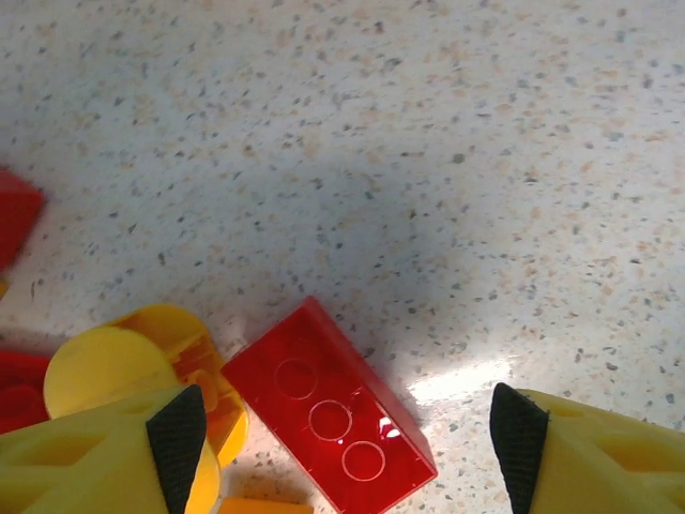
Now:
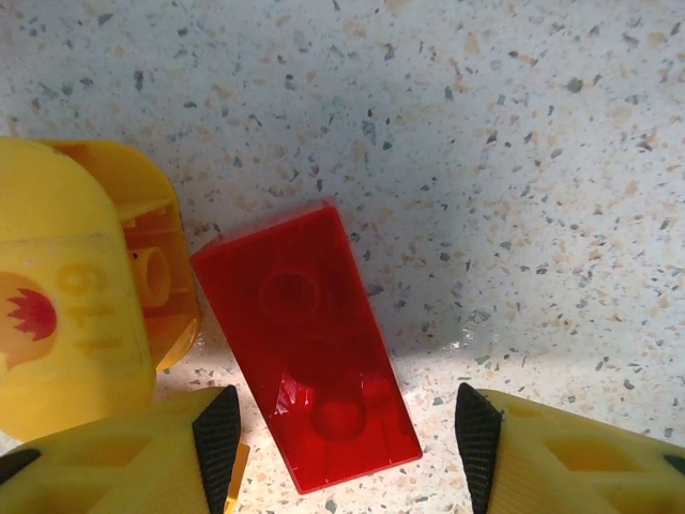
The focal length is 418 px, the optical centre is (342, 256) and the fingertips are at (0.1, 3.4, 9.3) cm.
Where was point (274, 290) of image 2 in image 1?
[284, 376]
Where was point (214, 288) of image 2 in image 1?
[243, 387]
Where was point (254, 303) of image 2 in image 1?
[273, 389]
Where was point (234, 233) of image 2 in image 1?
[251, 341]
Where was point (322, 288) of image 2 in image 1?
[316, 364]
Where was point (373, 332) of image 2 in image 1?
[368, 389]
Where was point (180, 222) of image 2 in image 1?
[213, 346]
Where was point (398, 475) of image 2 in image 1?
[445, 502]
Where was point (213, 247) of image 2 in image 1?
[237, 356]
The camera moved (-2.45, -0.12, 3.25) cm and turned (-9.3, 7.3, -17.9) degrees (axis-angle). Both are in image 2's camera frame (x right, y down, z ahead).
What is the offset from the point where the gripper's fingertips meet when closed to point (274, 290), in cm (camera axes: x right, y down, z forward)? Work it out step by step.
In image 1: (284, 376)
Lens distortion: small
Corrected for the turn = (284, 376) rotated by (9.3, -7.3, 17.9) degrees = (208, 277)
Shift in x = 208 - 274 = -66 px
Pixels from centre = 208 - 342 = -134 px
Depth = (focal length * move right - pixels from centre * move ahead) / shift = (418 * (-2.45) - (-134) * 3.25) / (-66) = (-1024.1 - (-435.5)) / (-66) = -588.6 / (-66) = 8.9 cm
Right of the camera = (x - centre x) * depth / focal length = (274 - 342) * 8.9 / 418 = -1.4 cm
Down from the camera = (y - centre y) * depth / focal length = (290 - 256) * 8.9 / 418 = 0.7 cm
Offset = (right, down, depth) - fingertips = (-1.4, 0.7, 8.9) - (0.1, 3.4, 9.3) = (-1.5, -2.7, -0.4) cm
Would closing now pinch that exact spot? no
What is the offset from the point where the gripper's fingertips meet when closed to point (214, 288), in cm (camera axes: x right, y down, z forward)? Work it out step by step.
In image 1: (243, 387)
Lens distortion: small
Corrected for the turn = (243, 387) rotated by (9.3, -7.3, 17.9) degrees = (163, 276)
Shift in x = 163 - 214 = -51 px
Pixels from centre = 163 - 342 = -179 px
Depth = (focal length * move right - pixels from centre * move ahead) / shift = (418 * (-2.45) - (-179) * 3.25) / (-51) = (-1024.1 - (-581.75)) / (-51) = -442.35 / (-51) = 8.7 cm
Right of the camera = (x - centre x) * depth / focal length = (214 - 342) * 8.7 / 418 = -2.7 cm
Down from the camera = (y - centre y) * depth / focal length = (288 - 256) * 8.7 / 418 = 0.7 cm
Offset = (right, down, depth) - fingertips = (-2.7, 0.7, 8.7) - (0.1, 3.4, 9.3) = (-2.8, -2.7, -0.6) cm
Would closing now pinch that exact spot? no
